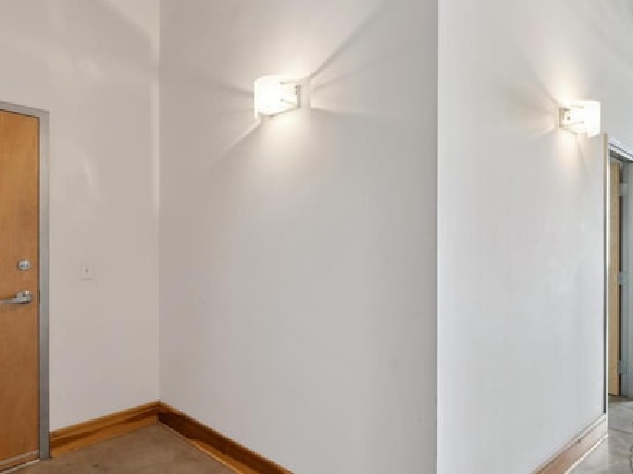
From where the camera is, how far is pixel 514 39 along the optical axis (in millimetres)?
2071

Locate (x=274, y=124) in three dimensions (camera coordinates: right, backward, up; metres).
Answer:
(-0.22, -2.34, 0.60)

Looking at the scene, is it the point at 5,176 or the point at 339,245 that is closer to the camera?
the point at 339,245

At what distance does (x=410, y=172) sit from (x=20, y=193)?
236 cm

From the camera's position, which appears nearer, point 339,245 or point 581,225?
point 339,245

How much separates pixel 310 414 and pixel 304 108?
150cm

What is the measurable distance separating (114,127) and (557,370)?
3.26m

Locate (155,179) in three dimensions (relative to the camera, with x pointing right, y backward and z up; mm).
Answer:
(-1198, -3340, 427)

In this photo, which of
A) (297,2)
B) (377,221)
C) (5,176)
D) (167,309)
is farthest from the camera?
(167,309)

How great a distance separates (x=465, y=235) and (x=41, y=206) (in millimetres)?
2527

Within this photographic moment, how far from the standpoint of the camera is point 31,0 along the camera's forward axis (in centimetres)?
278

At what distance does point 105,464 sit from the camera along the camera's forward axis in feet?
8.66

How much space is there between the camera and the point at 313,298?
208 centimetres

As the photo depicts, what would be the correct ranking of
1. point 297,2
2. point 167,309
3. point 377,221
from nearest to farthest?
point 377,221
point 297,2
point 167,309

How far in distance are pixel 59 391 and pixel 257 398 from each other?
4.45ft

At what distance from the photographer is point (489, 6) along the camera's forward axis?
74.7 inches

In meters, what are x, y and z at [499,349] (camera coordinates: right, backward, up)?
(0.84, -1.92, -0.52)

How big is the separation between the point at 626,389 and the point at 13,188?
15.8 ft

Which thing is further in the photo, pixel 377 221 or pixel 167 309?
pixel 167 309

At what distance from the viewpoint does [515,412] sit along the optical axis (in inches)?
79.6

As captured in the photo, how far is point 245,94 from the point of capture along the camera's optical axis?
258 cm

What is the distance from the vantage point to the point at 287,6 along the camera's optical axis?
7.52ft

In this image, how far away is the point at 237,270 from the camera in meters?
2.58
